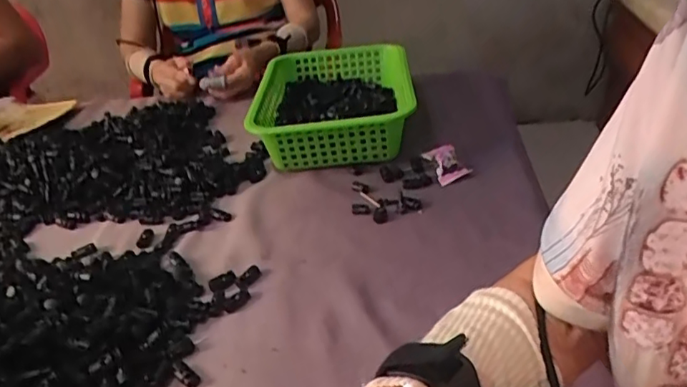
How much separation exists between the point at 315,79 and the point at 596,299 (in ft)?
2.394

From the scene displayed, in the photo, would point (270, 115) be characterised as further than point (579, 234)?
Yes

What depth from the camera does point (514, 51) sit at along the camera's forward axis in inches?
66.48

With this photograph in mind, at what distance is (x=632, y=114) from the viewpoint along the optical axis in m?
0.259

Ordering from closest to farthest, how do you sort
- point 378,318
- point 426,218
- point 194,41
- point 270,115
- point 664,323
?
1. point 664,323
2. point 378,318
3. point 426,218
4. point 270,115
5. point 194,41

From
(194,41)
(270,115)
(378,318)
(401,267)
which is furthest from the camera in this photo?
(194,41)

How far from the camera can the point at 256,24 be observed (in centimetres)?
114.9

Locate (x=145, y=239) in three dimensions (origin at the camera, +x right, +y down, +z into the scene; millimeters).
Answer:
(-228, 52, 646)

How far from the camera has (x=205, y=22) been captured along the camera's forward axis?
1228mm

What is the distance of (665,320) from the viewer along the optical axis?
27.9 cm

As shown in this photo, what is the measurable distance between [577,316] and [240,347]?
11.62 inches

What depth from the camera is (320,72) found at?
3.188 feet

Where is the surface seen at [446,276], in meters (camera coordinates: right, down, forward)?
(0.102, 0.081, 0.550)

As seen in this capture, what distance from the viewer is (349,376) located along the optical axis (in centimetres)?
46.0

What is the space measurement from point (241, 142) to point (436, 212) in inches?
14.03

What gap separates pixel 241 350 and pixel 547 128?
1.782m

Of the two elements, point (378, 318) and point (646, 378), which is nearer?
point (646, 378)

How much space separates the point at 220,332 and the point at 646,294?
366 mm

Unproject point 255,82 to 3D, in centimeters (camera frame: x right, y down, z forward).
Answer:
(-16.7, -21.2, 106.6)

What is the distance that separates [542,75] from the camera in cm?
178.5

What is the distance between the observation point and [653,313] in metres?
0.279

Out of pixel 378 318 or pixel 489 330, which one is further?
pixel 378 318

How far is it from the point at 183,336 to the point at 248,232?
0.543 ft
